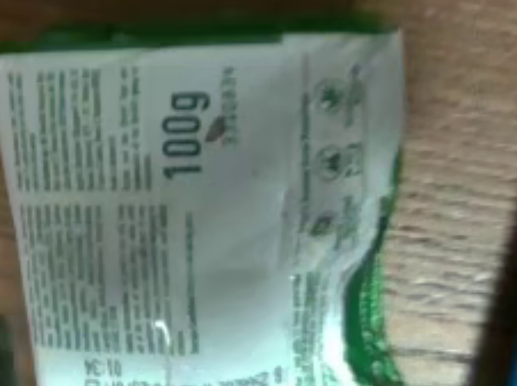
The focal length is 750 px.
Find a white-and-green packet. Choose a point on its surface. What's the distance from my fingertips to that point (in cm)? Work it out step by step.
Where the fingertips would meet: at (243, 357), depth ~ 9.5 cm
White-and-green packet: at (202, 145), depth ~ 9.4 cm
Forward = object depth - fingertip depth = 9.4 - 9.5 = -0.1 cm
Right of the fingertips ~ -0.5 cm
Down from the fingertips ~ -2.7 cm
Distance = sqrt(forward**2 + right**2 + down**2) = sqrt((-0.1)**2 + (-0.5)**2 + (-2.7)**2) = 2.7 cm
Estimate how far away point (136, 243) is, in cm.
9.5
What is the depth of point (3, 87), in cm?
9.8
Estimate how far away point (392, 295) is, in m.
0.131
